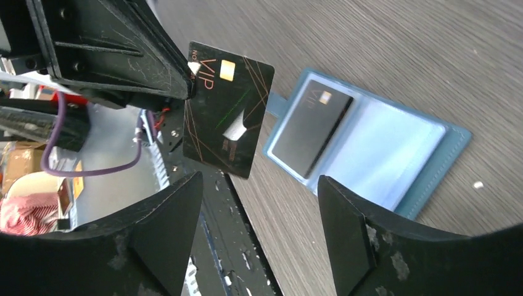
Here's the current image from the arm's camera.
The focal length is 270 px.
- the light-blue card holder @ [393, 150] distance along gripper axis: 5 centimetres
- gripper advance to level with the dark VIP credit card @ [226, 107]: 4 centimetres
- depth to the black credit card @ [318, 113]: 25 centimetres
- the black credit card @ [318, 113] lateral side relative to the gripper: right
